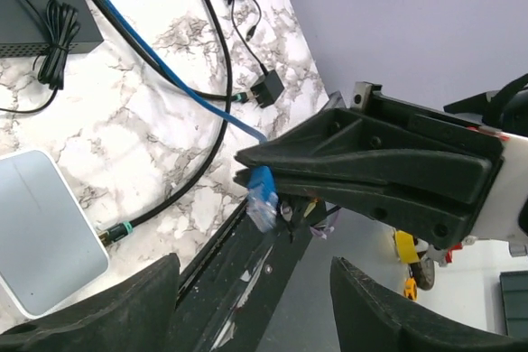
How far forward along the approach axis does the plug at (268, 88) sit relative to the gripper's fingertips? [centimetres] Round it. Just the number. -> 39
